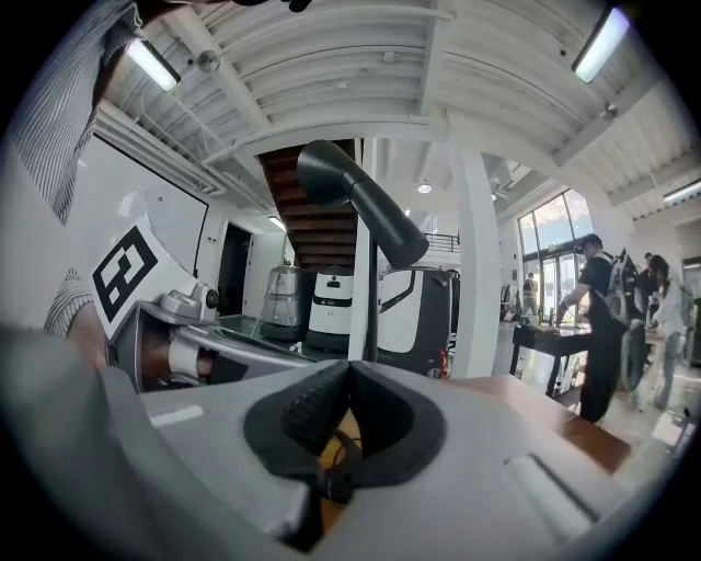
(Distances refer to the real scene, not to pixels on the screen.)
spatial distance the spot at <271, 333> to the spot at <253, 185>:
2.45 metres
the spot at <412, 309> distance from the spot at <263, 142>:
2.39 metres
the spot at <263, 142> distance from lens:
1.43 metres
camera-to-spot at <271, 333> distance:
2.15 metres
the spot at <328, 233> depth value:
2.81 metres
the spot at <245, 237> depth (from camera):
3.71 metres
